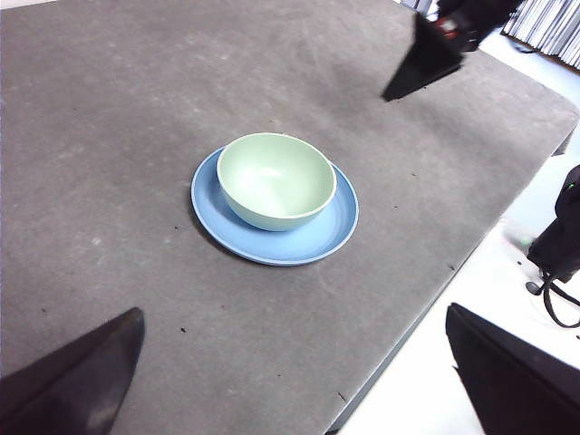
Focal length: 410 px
In the photo, the bowl at pixel <276, 179> is found to the left of the gripper.
The gripper's remaining advance to be level with the bowl at pixel <276, 179> is 40.0 centimetres.
